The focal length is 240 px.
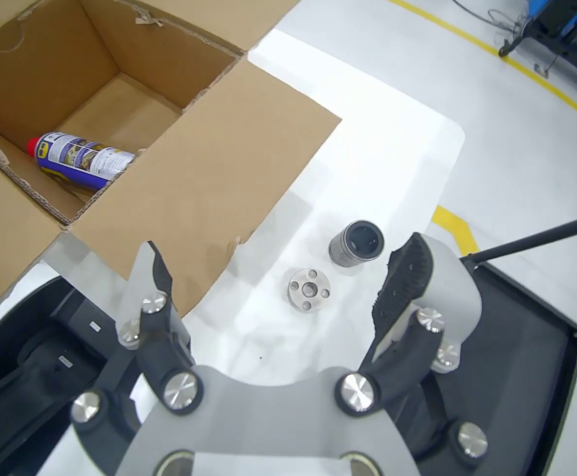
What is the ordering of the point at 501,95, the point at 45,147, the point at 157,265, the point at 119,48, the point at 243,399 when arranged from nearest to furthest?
the point at 243,399
the point at 157,265
the point at 45,147
the point at 119,48
the point at 501,95

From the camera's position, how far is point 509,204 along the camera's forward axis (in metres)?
1.149

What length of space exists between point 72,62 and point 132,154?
0.706ft

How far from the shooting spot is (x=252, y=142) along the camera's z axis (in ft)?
0.669

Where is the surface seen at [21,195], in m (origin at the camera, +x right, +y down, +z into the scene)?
(-0.222, -0.035, 0.171)

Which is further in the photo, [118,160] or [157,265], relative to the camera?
[118,160]

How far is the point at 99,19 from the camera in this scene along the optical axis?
29.0 cm

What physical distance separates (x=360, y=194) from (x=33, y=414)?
34.17 inches

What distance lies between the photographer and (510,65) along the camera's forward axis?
1.482 m

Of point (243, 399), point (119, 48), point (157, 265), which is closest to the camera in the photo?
point (243, 399)

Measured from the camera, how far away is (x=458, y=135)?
42.7 centimetres

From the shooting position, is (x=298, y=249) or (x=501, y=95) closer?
(x=298, y=249)

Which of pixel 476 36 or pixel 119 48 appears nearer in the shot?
pixel 119 48

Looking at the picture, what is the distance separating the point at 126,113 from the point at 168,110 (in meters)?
0.071

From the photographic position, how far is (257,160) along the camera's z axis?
0.658 feet

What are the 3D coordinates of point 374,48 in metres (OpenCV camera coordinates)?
(0.541, -1.195, 1.402)

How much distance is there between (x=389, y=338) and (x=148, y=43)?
0.436 meters

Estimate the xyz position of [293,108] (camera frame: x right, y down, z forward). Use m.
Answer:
(0.004, -0.121, 0.215)

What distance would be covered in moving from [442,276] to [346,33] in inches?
75.69

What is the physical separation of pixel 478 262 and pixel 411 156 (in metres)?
0.369

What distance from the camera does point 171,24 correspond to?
237 mm

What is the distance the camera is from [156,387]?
0.208 feet

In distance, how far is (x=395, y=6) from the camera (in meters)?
1.568
